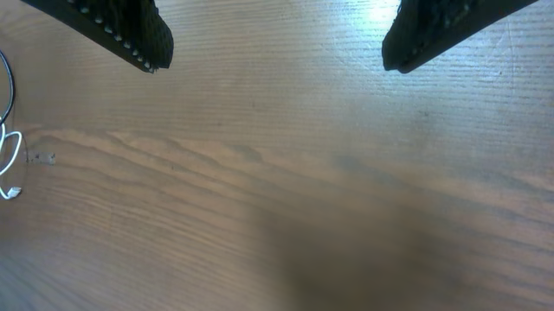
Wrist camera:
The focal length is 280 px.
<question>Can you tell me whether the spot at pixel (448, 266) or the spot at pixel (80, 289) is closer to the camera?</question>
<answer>The spot at pixel (448, 266).</answer>
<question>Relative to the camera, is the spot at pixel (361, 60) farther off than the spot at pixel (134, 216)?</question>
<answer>No.</answer>
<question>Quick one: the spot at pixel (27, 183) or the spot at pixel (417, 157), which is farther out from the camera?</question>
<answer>The spot at pixel (27, 183).</answer>
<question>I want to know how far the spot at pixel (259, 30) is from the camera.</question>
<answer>Roughly 9.6 in.</answer>
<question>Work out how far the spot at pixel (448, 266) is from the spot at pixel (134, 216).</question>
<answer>Roughly 11.3 in.</answer>
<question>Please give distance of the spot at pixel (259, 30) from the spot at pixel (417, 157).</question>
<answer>Roughly 6.5 in.</answer>
